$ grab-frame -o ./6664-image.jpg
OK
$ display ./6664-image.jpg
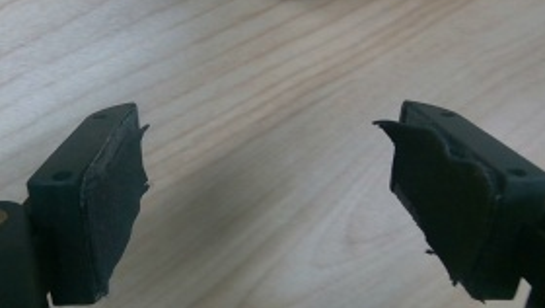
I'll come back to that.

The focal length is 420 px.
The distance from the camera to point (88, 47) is 135 millimetres.
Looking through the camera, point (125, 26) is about 139 millimetres away.
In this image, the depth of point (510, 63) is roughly 172 millimetres.
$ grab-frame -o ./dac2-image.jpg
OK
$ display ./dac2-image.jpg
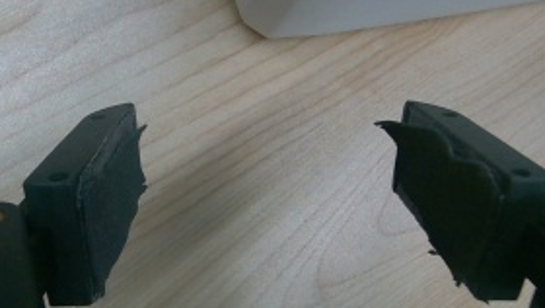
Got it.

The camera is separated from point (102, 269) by 80 millimetres.
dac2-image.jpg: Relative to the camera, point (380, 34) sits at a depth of 169 millimetres.
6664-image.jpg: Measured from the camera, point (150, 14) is 141 millimetres away.
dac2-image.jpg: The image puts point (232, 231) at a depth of 143 millimetres.
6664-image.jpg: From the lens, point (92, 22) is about 136 millimetres away.
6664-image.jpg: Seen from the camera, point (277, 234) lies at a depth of 142 millimetres.
